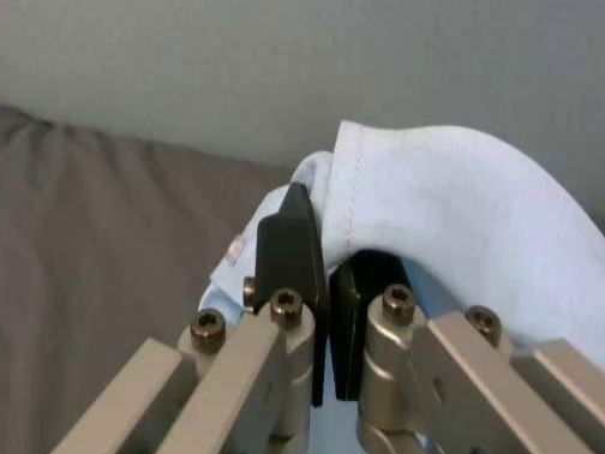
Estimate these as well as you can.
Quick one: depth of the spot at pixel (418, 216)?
The depth is 122 mm.

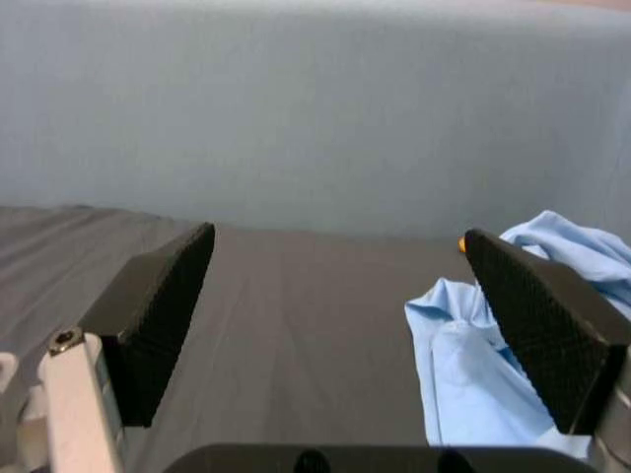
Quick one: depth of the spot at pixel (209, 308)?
The depth is 441 mm.

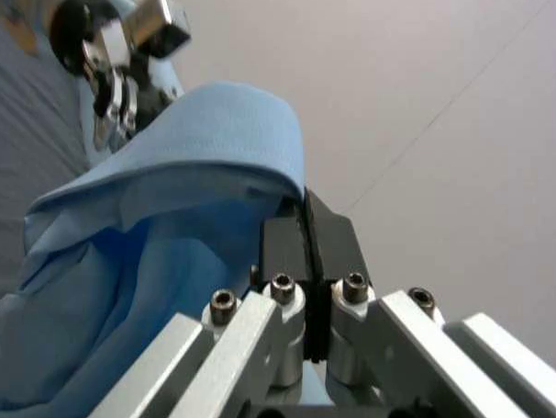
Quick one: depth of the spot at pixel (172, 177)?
The depth is 130 mm.

